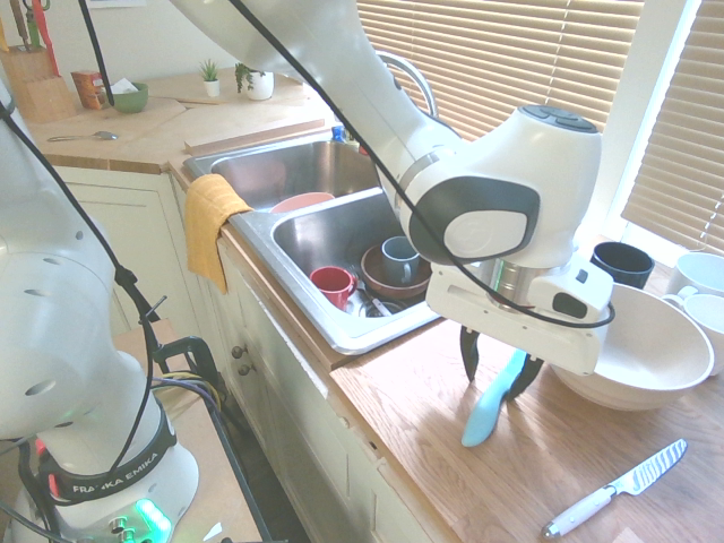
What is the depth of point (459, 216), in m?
0.351
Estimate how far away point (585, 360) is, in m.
0.448
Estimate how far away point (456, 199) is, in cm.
34.6
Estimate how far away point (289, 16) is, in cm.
25.6
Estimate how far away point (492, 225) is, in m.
0.358
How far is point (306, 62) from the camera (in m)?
0.308
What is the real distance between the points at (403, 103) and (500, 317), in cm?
24.8
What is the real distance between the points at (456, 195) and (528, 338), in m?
0.216
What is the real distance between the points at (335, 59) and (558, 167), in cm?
19.9
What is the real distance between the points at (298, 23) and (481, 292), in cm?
33.2
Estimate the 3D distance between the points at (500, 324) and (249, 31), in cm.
37.8
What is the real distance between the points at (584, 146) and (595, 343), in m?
0.190
